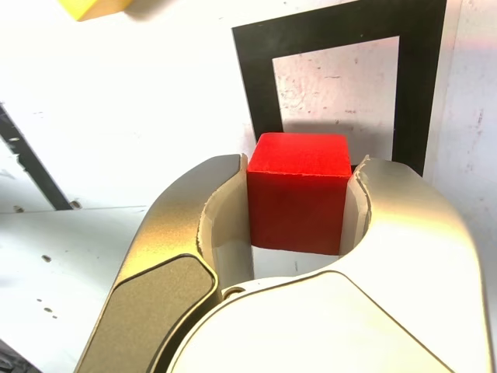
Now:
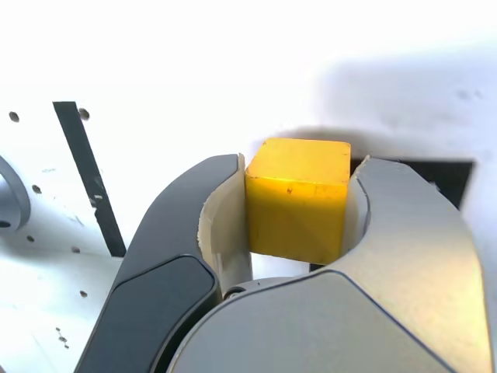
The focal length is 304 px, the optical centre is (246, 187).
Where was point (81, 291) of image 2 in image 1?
[43, 256]
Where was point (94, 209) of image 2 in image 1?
[16, 155]
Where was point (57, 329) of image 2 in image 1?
[39, 300]
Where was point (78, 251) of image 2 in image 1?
[22, 210]
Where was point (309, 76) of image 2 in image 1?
out of view
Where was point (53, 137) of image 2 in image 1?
out of view
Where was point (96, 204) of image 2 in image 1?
[17, 149]
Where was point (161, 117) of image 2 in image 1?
[38, 13]
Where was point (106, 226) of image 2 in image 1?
[35, 173]
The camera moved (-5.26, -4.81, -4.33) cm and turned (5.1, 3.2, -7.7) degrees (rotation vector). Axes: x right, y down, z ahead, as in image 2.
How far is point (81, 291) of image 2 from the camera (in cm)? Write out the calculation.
In image 1: (43, 256)
Lens distortion: small
Without the rotation = (43, 256) rotated by (-5.1, -3.2, 7.7) degrees = (3, 257)
Shift in x = 3 - 81 = -78 px
Pixels from centre = 3 - 246 = -243 px
Depth = (focal length * move right - pixels from centre * move ahead) / shift = (304 * (-5.26) - (-243) * (-4.33)) / (-78) = (-1599.04 - 1052.19) / (-78) = -2651.23 / (-78) = 34.0 cm
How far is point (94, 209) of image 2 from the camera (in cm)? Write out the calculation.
In image 1: (16, 155)
Lens distortion: small
Without the rotation = (16, 155) rotated by (-5.1, -3.2, 7.7) degrees = (-4, 149)
Shift in x = -4 - 94 = -98 px
Pixels from centre = -4 - 246 = -250 px
Depth = (focal length * move right - pixels from centre * move ahead) / shift = (304 * (-5.26) - (-250) * (-4.33)) / (-98) = (-1599.04 - 1082.5) / (-98) = -2681.54 / (-98) = 27.4 cm
